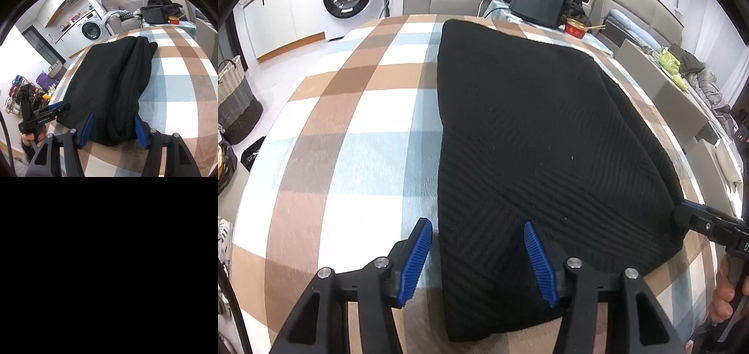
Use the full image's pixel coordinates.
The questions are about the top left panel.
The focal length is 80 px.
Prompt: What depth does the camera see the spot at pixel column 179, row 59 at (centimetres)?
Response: approx. 14.8 centimetres

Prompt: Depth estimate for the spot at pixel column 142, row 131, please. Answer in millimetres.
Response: approx. 73 millimetres

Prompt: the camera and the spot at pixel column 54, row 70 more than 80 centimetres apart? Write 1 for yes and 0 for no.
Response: 1

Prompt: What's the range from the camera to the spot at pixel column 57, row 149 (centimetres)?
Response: approx. 5.3 centimetres

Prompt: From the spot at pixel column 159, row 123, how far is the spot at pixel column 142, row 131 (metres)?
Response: approx. 0.058 metres

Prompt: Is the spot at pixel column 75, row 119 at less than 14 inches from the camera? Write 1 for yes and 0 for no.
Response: 1

